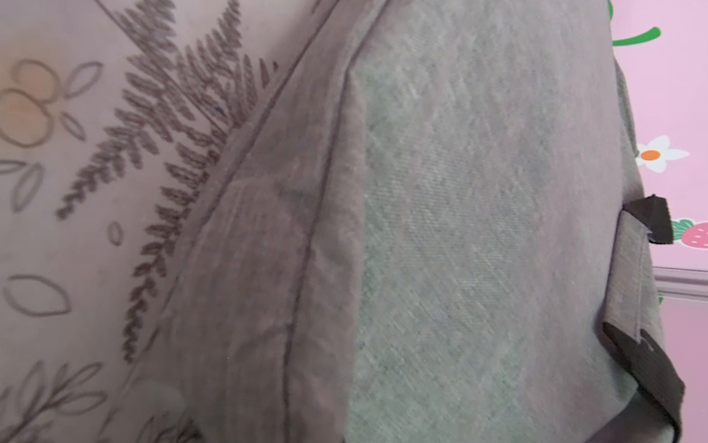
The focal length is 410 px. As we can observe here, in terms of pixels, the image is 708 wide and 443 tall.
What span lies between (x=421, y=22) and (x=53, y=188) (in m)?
0.087

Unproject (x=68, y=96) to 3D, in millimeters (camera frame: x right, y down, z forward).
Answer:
(-49, -20, 63)

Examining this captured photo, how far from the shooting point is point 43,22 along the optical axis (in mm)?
59

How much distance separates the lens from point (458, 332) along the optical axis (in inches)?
4.90

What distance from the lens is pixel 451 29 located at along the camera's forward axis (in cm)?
11.1

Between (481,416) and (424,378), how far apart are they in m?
0.037

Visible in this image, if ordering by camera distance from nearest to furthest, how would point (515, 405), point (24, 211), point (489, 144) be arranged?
point (24, 211)
point (489, 144)
point (515, 405)

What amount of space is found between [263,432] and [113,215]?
43mm

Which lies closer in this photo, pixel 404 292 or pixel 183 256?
pixel 183 256

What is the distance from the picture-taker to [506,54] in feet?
0.445

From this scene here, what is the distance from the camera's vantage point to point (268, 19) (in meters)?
0.098

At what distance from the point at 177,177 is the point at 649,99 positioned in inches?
21.83

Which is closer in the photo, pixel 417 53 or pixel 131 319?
pixel 131 319

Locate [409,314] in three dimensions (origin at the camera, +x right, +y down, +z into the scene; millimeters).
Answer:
(13, 21, 106)

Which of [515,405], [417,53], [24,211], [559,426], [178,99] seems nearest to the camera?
[24,211]

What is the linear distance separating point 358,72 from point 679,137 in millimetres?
572

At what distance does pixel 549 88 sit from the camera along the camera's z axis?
0.166 meters

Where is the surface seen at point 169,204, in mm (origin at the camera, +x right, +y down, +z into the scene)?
(-37, -3, 79)

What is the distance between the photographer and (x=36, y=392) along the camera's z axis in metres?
0.061

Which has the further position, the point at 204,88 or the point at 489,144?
the point at 489,144

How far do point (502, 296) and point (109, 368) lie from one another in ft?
0.382

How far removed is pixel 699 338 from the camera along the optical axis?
689mm

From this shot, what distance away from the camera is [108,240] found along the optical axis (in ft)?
0.228
